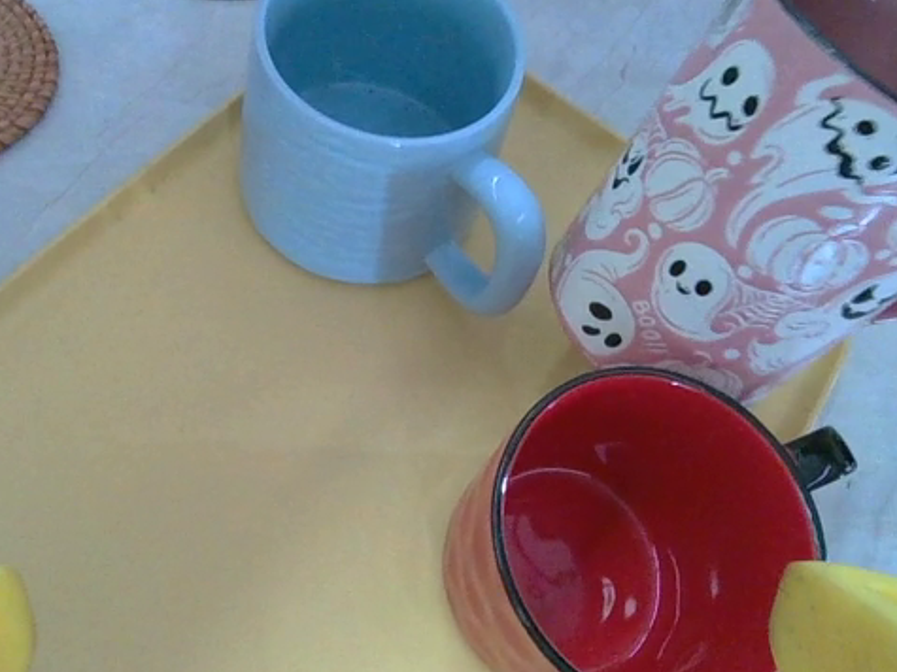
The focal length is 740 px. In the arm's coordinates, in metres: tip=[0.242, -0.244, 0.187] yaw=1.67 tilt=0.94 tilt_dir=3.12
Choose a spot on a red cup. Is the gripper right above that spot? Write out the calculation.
Red cup: pixel (652, 533)
Spot straight below the gripper: (320, 669)
Error right in the image ≈ 0.113 m
Error up in the image ≈ 0.042 m
Image right, in the arm's axes = (cos(yaw), sin(yaw)) = (cos(1.67), sin(1.67)) = (-0.099, 0.995)
Image up, in the arm's axes = (-sin(yaw), cos(yaw)) = (-0.995, -0.099)
Move = error right * image right + error up * image up = 0.113 * (-0.099, 0.995) + 0.042 * (-0.995, -0.099) = (-0.053, 0.108) m
Target = tip + move = (0.242, -0.244) + (-0.053, 0.108) = (0.189, -0.136) m
Distance to move = sqrt((-0.053)^2 + 0.108^2) = 0.120 m
Lined up (within 0.02 m)? 0.120 >= 0.02, so no
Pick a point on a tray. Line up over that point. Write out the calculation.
Tray: pixel (180, 438)
Spot straight below the gripper: (320, 669)
Error right in the image ≈ -0.052 m
Error up in the image ≈ 0.075 m
Image right, in the arm's axes = (cos(yaw), sin(yaw)) = (cos(1.67), sin(1.67)) = (-0.099, 0.995)
Image up, in the arm's axes = (-sin(yaw), cos(yaw)) = (-0.995, -0.099)
Move = error right * image right + error up * image up = -0.052 * (-0.099, 0.995) + 0.075 * (-0.995, -0.099) = (-0.069, -0.059) m
Target = tip + move = (0.242, -0.244) + (-0.069, -0.059) = (0.173, -0.303) m
Distance to move = sqrt((-0.069)^2 + (-0.059)^2) = 0.091 m
Lined up before moving (within 0.02 m)? 0.091 >= 0.02, so no
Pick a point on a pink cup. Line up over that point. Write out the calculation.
Pink cup: pixel (765, 193)
Spot straight below the gripper: (320, 669)
Error right in the image ≈ 0.096 m
Error up in the image ≈ 0.099 m
Image right, in the arm's axes = (cos(yaw), sin(yaw)) = (cos(1.67), sin(1.67)) = (-0.099, 0.995)
Image up, in the arm's axes = (-sin(yaw), cos(yaw)) = (-0.995, -0.099)
Move = error right * image right + error up * image up = 0.096 * (-0.099, 0.995) + 0.099 * (-0.995, -0.099) = (-0.108, 0.086) m
Target = tip + move = (0.242, -0.244) + (-0.108, 0.086) = (0.134, -0.158) m
Distance to move = sqrt((-0.108)^2 + 0.086^2) = 0.138 m
Lined up before moving (within 0.02 m)? 0.138 >= 0.02, so no
